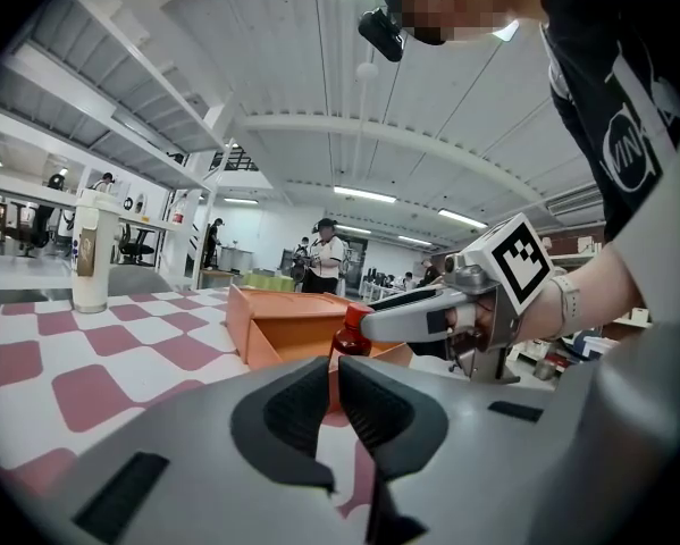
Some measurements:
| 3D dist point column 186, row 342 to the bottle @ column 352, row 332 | 24 cm |
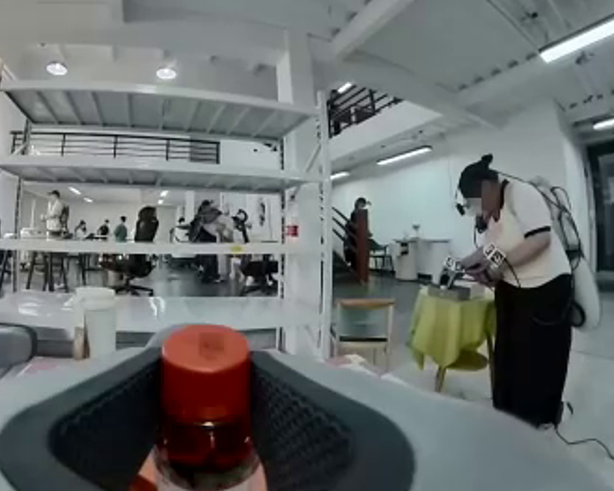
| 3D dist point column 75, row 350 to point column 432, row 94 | 398 cm |
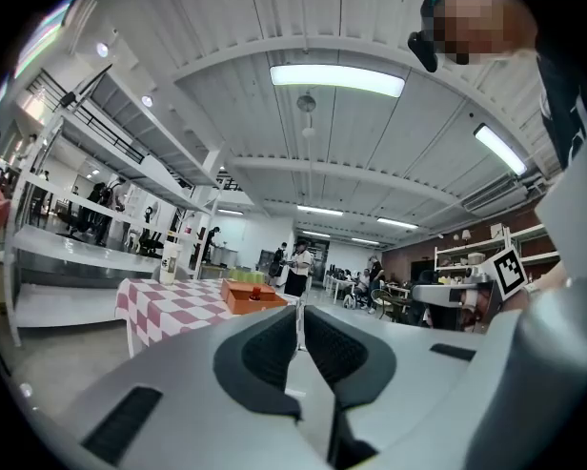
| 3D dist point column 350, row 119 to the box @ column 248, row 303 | 228 cm |
